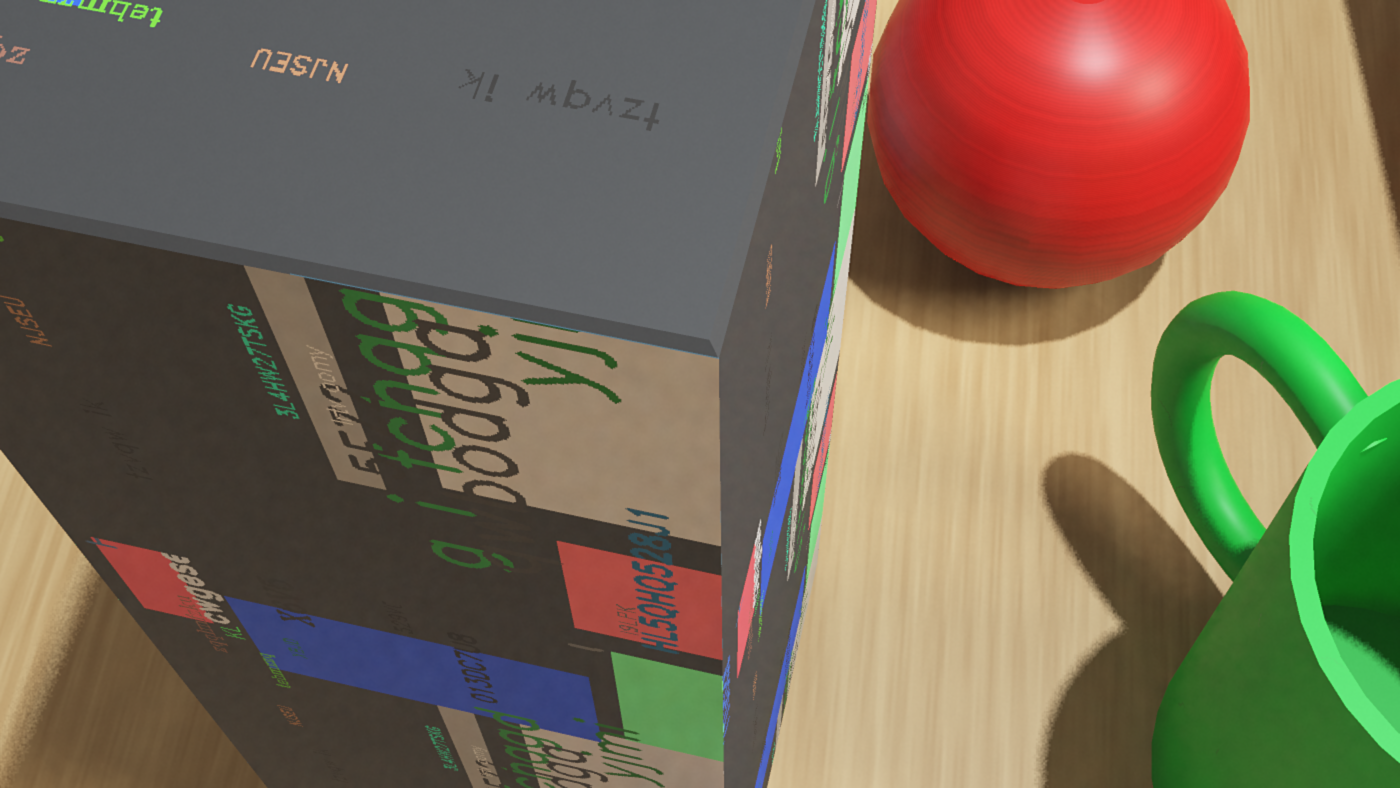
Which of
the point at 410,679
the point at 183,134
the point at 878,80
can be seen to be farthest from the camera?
the point at 878,80

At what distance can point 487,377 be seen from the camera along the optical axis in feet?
0.399

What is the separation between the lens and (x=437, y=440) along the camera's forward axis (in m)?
0.133

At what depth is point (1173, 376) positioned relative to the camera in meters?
0.284

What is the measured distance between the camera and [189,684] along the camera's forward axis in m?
0.209

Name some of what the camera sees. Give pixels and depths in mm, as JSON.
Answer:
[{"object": "mug", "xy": [1270, 624], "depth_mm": 233}]

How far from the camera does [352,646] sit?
0.181 meters

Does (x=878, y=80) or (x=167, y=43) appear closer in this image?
(x=167, y=43)

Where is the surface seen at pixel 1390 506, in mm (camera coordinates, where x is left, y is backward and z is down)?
(-109, -273, 18)

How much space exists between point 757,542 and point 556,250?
0.064 metres

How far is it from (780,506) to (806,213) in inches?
1.95

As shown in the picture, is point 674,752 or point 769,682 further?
point 769,682

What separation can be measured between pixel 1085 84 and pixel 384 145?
199 mm

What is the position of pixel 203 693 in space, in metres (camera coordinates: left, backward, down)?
(0.060, -0.211, 0.036)

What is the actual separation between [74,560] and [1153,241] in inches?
8.13

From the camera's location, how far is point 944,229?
319 millimetres

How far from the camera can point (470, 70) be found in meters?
0.123

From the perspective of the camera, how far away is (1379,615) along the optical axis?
0.308 m
